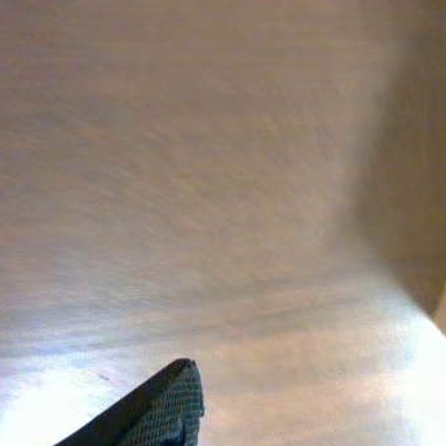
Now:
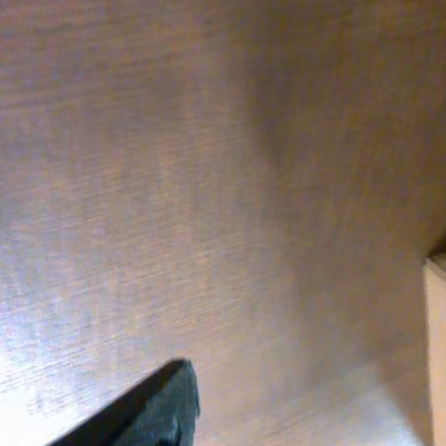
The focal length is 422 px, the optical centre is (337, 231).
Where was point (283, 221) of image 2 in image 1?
out of view
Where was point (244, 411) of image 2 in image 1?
[422, 255]
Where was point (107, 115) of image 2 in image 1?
[410, 89]
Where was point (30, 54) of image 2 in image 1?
[392, 63]
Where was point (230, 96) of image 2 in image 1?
out of view
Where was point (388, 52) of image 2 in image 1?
out of view
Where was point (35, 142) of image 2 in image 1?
[382, 96]
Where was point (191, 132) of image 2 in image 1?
[437, 102]
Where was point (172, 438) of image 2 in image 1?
on the gripper
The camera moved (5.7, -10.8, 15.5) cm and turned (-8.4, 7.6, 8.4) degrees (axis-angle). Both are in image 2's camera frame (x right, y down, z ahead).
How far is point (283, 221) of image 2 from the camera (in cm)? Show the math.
Same point in image 1: out of view, so can't triangulate
Depth: about 14.4 cm
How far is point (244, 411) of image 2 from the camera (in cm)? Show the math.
Same point in image 1: (422, 255)
Lens distortion: small
With the camera's turn undone = (422, 255) rotated by (8.4, -7.6, -8.4) degrees = (363, 185)
Parallax in y = 185 - 411 = -226 px
Pixels from centre = 185 - 231 = -46 px
Depth = (focal length * move down - pixels from centre * move ahead) / parallax = (422 * (-10.8) - (-46) * 15.5) / (-226) = (-4557.6 - (-713)) / (-226) = -3844.6 / (-226) = 17.0 cm
